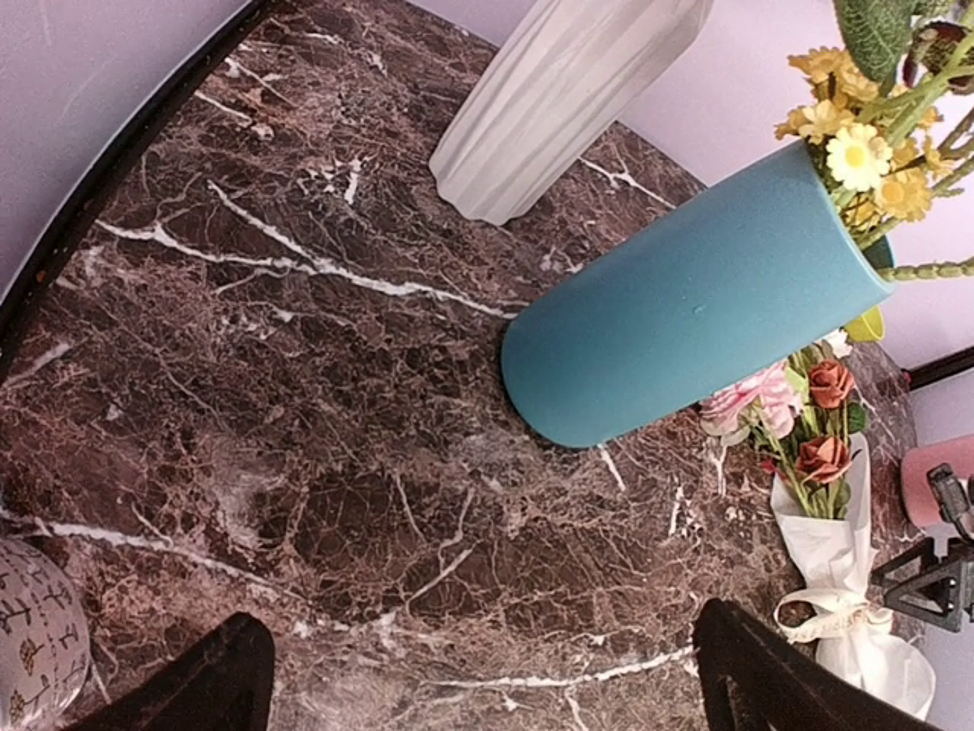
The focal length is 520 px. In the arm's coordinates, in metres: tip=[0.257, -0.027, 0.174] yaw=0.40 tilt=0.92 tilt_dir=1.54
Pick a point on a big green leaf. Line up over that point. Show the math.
Big green leaf: at (874, 49)
Spot straight below the gripper: (318, 595)
Gap right in the image ~ 0.078 m
Gap up in the image ~ 0.136 m
Image right, in the arm's axes = (cos(yaw), sin(yaw)) = (cos(0.40), sin(0.40)) = (0.921, 0.389)
Image up, in the arm's axes = (-sin(yaw), cos(yaw)) = (-0.389, 0.921)
Move = gap right * image right + gap up * image up = 0.078 * (0.921, 0.389) + 0.136 * (-0.389, 0.921) = (0.019, 0.156) m
New position = tip + move = (0.257, -0.027) + (0.019, 0.156) = (0.276, 0.129) m
Length of the move = sqrt(0.019**2 + 0.156**2) = 0.157 m
Lined up already (within 0.02 m)? 0.157 >= 0.02, so no
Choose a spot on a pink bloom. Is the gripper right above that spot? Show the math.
Pink bloom: at (769, 387)
Spot straight below the gripper: (318, 595)
Gap right in the image ~ 0.314 m
Gap up in the image ~ 0.136 m
Image right, in the arm's axes = (cos(yaw), sin(yaw)) = (cos(0.40), sin(0.40)) = (0.921, 0.389)
Image up, in the arm's axes = (-sin(yaw), cos(yaw)) = (-0.389, 0.921)
Move = gap right * image right + gap up * image up = 0.314 * (0.921, 0.389) + 0.136 * (-0.389, 0.921) = (0.236, 0.247) m
New position = tip + move = (0.257, -0.027) + (0.236, 0.247) = (0.493, 0.220) m
Length of the move = sqrt(0.236**2 + 0.247**2) = 0.342 m
Lined up (within 0.02 m)? 0.342 >= 0.02, so no
